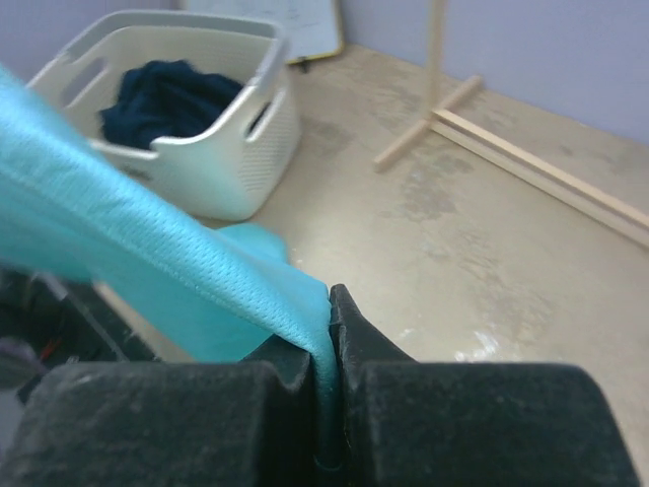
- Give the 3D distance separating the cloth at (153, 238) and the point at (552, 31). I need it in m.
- 0.703 m.
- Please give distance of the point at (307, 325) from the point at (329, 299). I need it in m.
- 0.028 m.
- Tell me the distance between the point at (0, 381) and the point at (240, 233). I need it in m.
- 0.397 m.
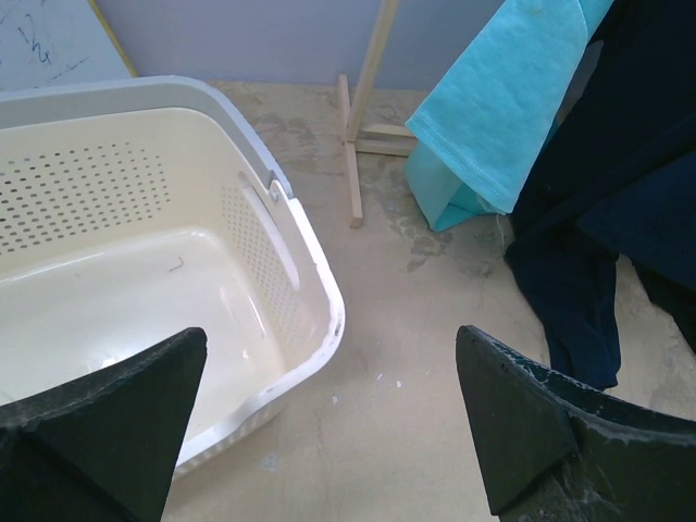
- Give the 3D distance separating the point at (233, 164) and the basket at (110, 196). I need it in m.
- 0.132 m.
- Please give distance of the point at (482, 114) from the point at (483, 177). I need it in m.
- 0.052 m.
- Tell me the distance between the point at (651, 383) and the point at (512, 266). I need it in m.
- 0.225 m.
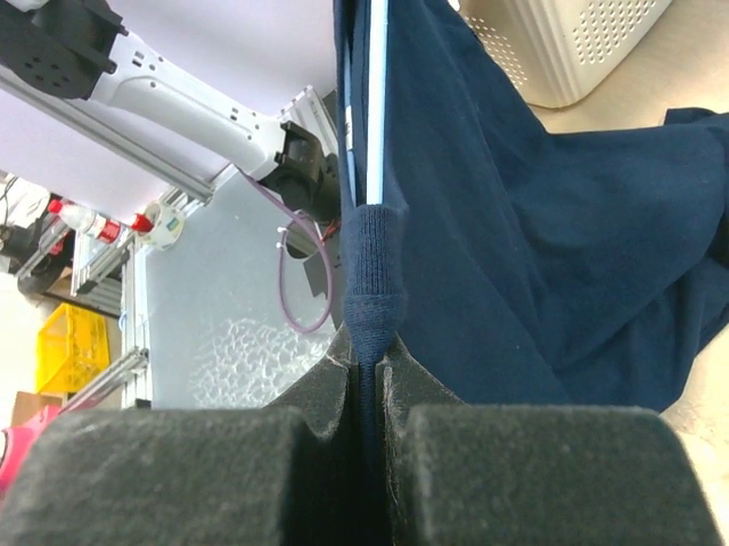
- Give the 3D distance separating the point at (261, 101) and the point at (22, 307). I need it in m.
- 2.665 m.
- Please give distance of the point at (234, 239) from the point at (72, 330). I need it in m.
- 2.224 m.
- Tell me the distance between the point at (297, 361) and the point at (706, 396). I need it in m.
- 0.451 m.
